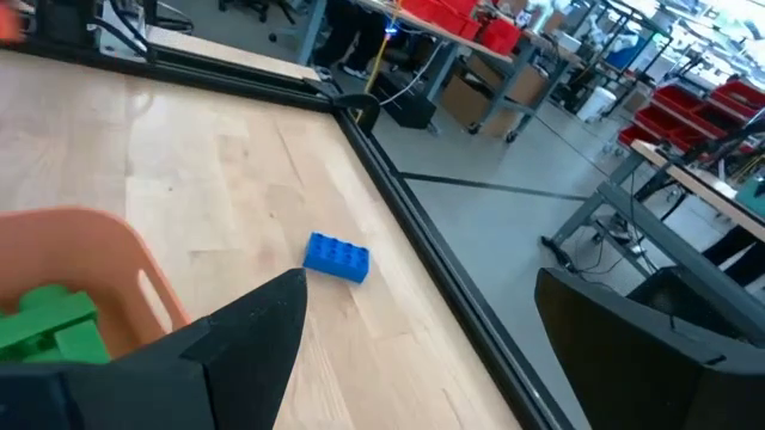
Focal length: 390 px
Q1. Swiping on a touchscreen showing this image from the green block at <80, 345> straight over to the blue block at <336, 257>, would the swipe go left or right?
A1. Right

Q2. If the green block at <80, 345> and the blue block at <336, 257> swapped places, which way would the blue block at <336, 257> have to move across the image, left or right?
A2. Left

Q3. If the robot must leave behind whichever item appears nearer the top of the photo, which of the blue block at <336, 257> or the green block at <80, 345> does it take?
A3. The green block

